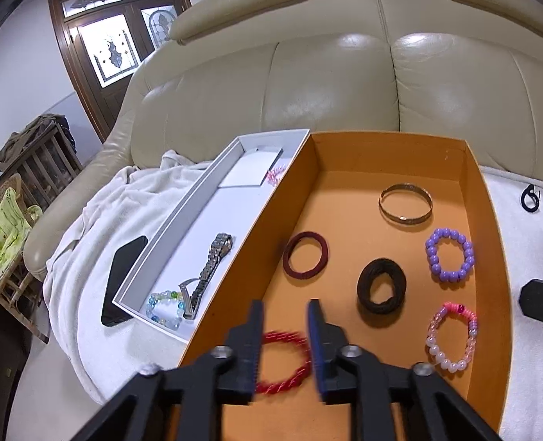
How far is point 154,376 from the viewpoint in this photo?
6.1cm

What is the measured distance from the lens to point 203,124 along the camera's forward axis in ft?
1.572

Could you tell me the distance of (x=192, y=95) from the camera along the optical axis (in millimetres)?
499

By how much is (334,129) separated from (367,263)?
260mm

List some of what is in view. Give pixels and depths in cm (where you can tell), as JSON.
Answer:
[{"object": "red twisted bracelet", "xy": [282, 362]}, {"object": "pale bead bracelet", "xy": [164, 309]}, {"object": "metal watch", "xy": [209, 274], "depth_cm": 24.5}]

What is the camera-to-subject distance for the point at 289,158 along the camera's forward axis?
0.376 m

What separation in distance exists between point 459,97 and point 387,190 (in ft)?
0.784

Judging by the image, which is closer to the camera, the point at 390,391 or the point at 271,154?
the point at 390,391

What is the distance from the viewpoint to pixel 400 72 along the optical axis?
32.4 cm

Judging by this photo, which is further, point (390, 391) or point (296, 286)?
point (296, 286)

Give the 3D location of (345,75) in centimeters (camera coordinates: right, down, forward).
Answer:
(12.4, -25.8, 35.4)

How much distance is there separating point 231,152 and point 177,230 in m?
0.171

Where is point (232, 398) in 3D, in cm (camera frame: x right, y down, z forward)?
(-1.4, 5.6, 6.1)

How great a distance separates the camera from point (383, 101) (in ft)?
1.129

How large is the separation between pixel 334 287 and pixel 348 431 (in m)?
0.120

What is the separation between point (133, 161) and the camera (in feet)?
2.077

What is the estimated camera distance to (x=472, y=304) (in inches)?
5.43

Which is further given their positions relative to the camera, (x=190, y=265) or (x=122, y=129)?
(x=122, y=129)
